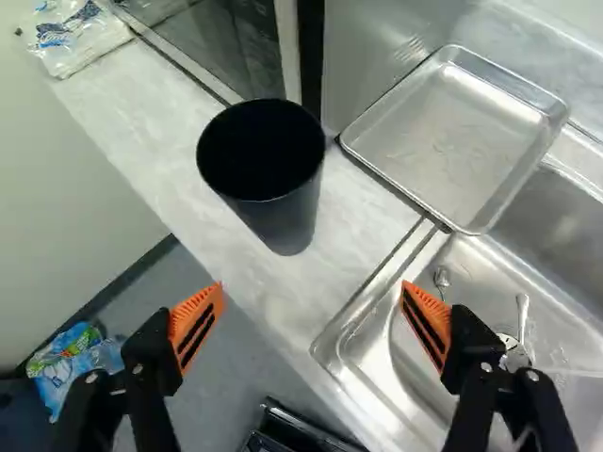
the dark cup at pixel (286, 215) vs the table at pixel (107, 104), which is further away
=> the table
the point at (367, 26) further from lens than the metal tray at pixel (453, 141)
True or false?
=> false
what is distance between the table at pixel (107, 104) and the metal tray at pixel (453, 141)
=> 61.0 centimetres
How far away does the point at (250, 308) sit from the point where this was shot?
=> 29.1 centimetres
